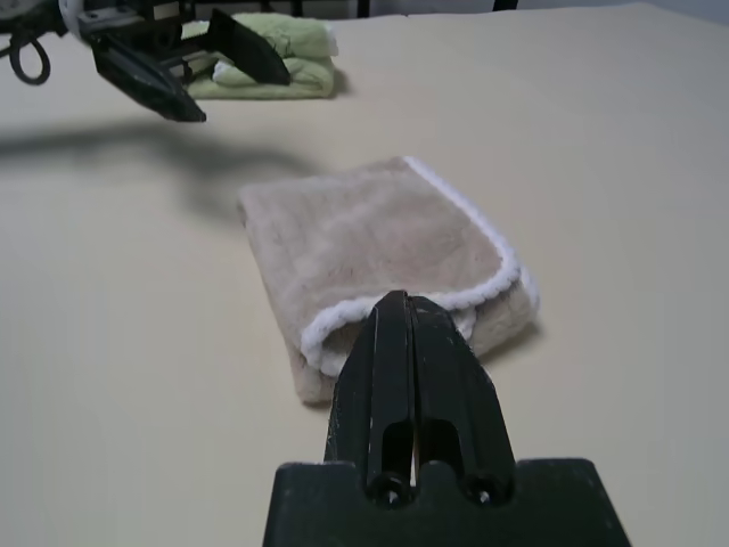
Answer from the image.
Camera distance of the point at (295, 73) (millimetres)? Roughly 468 mm from the viewpoint.
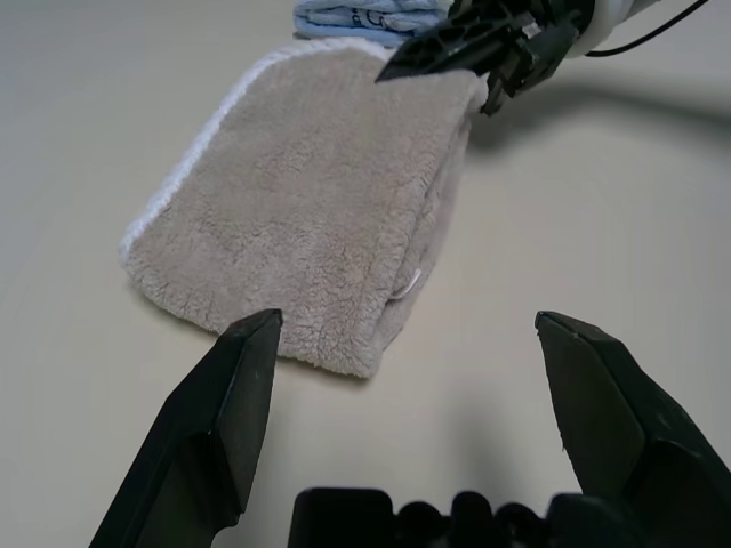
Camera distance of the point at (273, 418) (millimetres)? Roughly 178 mm from the viewpoint.
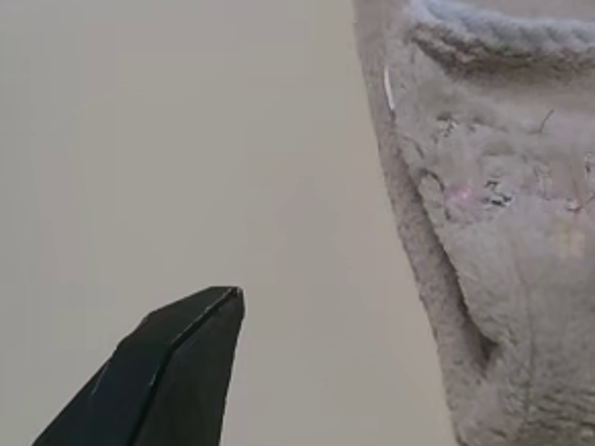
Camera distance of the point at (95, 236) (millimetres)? Roughly 206 mm from the viewpoint.
